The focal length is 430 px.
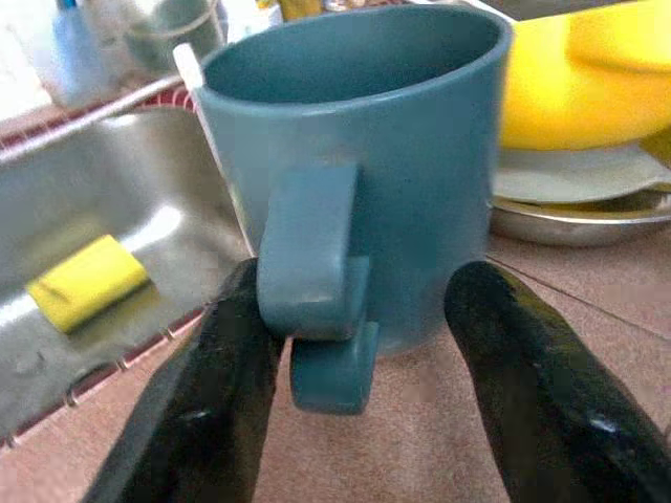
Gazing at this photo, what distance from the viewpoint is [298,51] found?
142 millimetres

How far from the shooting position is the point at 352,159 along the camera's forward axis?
0.268 ft

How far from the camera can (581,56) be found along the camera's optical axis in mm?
138

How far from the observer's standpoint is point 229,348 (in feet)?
0.220

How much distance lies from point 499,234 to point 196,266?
13.86 inches

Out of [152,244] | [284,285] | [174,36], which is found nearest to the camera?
[284,285]

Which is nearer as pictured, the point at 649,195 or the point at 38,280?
the point at 649,195

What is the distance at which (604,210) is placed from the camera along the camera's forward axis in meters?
0.167

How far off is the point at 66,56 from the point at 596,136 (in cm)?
45.2

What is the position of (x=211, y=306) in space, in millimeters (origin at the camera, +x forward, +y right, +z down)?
(77, -23, 10)

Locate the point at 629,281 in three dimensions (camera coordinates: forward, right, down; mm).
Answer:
(161, 113, 12)

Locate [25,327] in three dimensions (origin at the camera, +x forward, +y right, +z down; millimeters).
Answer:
(415, -308, 77)

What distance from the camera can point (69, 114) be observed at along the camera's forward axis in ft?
1.370

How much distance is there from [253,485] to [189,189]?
0.430 metres

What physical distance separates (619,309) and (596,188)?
0.049m

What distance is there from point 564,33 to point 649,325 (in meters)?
0.104

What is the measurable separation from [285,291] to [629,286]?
149 millimetres

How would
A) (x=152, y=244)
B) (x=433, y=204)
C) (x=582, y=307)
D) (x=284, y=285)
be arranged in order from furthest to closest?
(x=152, y=244)
(x=582, y=307)
(x=433, y=204)
(x=284, y=285)

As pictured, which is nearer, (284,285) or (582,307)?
(284,285)

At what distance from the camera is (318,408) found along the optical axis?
0.089m

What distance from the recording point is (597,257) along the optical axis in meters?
0.172

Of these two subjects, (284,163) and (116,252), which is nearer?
(284,163)

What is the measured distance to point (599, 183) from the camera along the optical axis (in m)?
0.167
